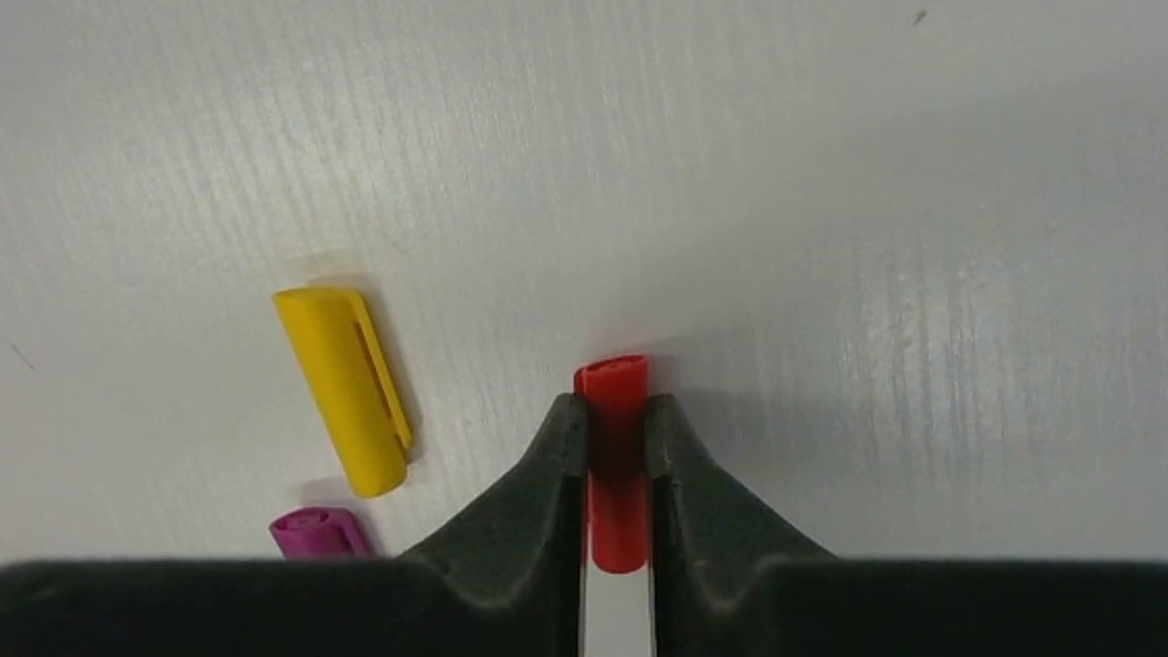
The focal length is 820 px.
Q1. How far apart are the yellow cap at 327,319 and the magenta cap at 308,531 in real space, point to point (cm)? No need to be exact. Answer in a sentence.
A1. Between the yellow cap at 327,319 and the magenta cap at 308,531, the distance is 4 centimeters.

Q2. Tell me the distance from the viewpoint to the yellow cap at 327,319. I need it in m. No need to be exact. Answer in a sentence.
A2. The distance from the camera to the yellow cap at 327,319 is 0.14 meters.

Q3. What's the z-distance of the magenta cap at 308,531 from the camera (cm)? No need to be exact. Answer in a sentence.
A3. Along the camera's viewing axis, the magenta cap at 308,531 is 16 centimeters out.

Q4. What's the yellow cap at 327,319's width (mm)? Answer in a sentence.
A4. In reality, the yellow cap at 327,319 is 14 millimeters wide.

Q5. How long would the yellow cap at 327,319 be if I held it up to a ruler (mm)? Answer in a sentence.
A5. A ruler laid along the yellow cap at 327,319 would read about 40 millimeters.

